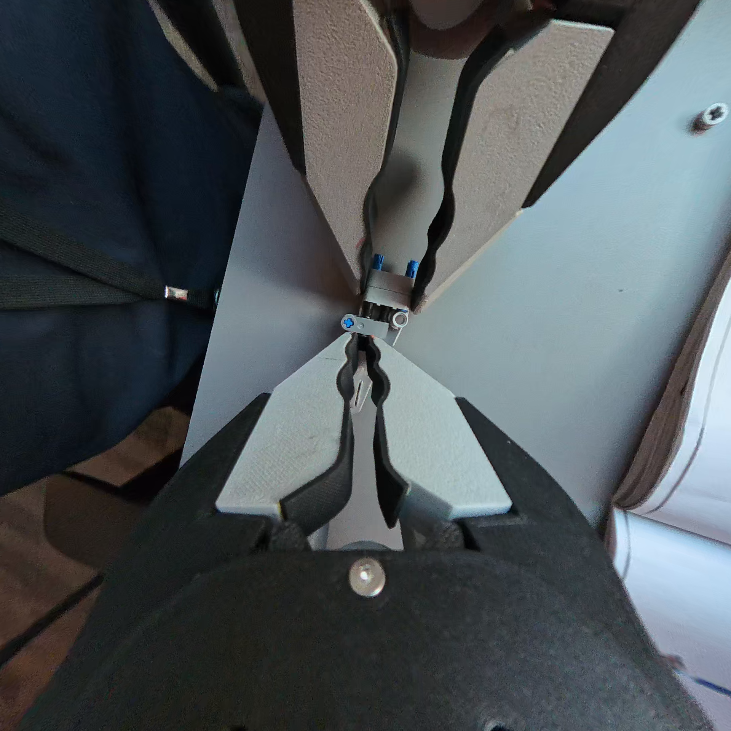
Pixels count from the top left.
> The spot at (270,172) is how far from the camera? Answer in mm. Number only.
160
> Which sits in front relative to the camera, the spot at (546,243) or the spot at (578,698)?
spot at (578,698)
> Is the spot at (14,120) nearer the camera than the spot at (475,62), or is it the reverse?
spot at (475,62)
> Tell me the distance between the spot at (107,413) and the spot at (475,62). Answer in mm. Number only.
279
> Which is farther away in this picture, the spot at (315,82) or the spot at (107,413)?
spot at (107,413)
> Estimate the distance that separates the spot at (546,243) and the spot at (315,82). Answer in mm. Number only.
115
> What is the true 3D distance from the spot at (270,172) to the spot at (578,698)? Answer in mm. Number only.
203
